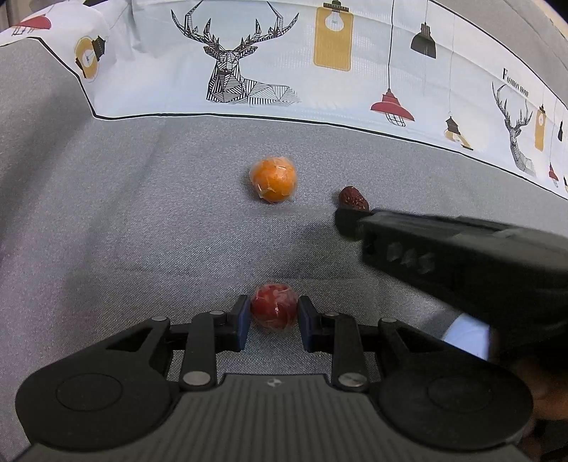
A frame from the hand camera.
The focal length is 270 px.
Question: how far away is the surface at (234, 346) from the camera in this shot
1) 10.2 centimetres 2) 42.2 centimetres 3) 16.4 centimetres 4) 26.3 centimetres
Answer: 1)

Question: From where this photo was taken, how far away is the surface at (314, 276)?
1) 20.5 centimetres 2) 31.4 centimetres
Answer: 1)

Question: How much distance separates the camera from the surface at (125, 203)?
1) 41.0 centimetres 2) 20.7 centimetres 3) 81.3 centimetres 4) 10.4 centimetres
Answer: 2)

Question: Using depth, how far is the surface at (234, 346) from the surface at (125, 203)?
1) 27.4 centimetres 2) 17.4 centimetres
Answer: 2)

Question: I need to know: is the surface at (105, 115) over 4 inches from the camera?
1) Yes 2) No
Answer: 1)

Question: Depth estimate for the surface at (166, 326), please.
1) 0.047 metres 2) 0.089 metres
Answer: 2)

